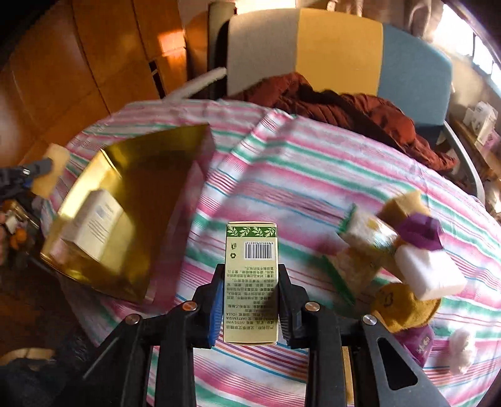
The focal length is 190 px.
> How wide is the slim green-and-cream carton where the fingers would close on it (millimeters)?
29 millimetres
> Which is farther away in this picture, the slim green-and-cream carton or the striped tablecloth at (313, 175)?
the striped tablecloth
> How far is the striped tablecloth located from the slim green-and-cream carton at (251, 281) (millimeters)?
215 millimetres
